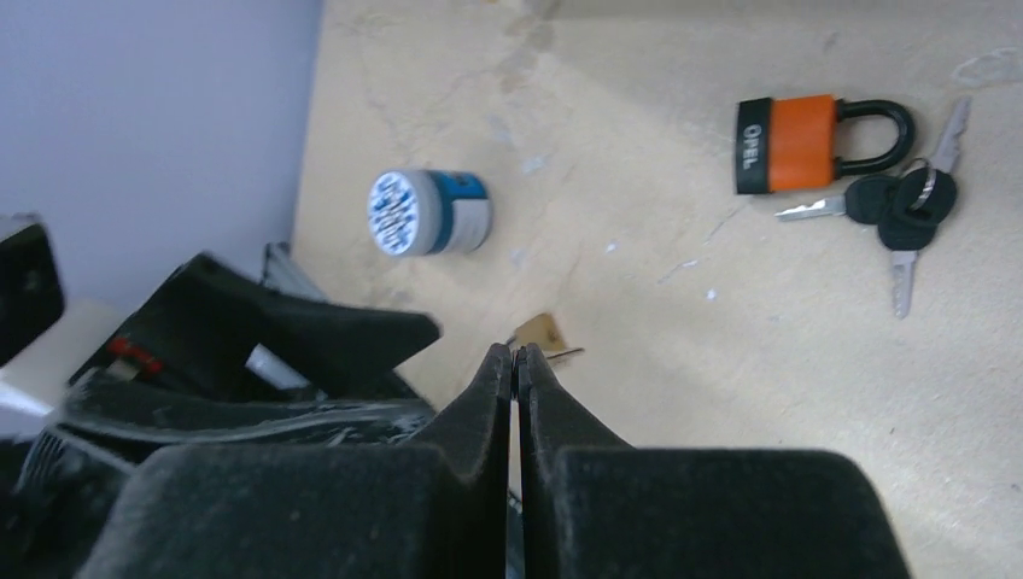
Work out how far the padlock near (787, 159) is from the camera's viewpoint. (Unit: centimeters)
24.3
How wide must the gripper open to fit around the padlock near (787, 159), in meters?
0.040
